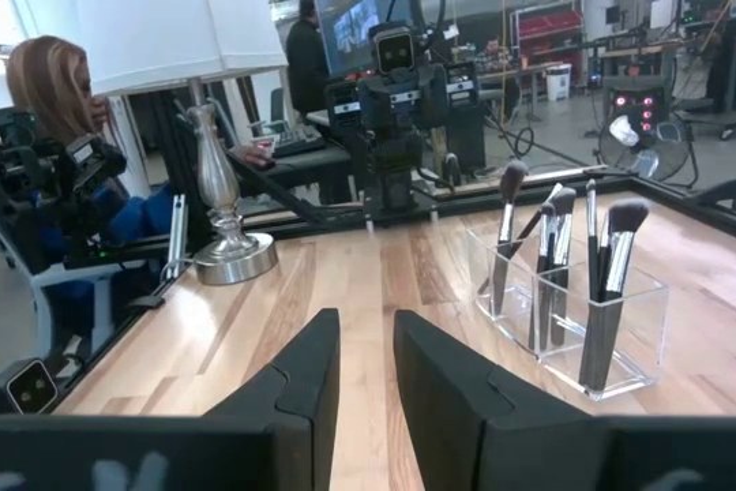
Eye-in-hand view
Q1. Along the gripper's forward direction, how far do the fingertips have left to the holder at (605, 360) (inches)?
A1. 6.5 in.

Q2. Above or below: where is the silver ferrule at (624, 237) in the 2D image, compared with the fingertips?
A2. Above.

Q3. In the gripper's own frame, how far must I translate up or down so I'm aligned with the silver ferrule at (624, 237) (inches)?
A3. Down 1.9 in.

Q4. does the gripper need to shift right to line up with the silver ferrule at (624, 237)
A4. Yes.

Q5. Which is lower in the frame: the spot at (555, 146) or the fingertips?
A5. The fingertips.

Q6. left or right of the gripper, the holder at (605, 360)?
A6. Right.

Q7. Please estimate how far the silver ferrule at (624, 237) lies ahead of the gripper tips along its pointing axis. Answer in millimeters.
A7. 202 mm.

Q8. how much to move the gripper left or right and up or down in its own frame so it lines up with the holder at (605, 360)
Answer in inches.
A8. Right 7.4 in, down 5.0 in.

